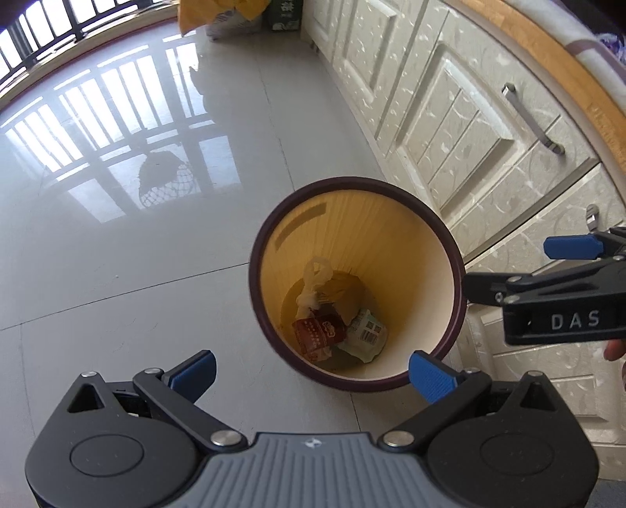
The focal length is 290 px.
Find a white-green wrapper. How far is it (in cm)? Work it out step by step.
Pixel: (366, 332)
Opposite edges: (354, 356), (376, 319)
Span in the image = √((376 − 354)² + (356 − 319)²) = 43 px
Actual span ≈ 7.6 cm
Distance from the camera = focal length × actual span ÷ span in the image = 290 × 7.6 ÷ 43 = 51.3 cm
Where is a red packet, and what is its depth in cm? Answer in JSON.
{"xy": [319, 333], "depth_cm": 47.6}
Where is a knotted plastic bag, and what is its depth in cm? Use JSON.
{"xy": [315, 283], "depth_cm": 52.3}
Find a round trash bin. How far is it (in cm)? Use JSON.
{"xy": [456, 273], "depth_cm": 32.1}
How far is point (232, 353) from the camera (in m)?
0.522
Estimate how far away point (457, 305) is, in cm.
30.6
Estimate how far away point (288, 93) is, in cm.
74.2
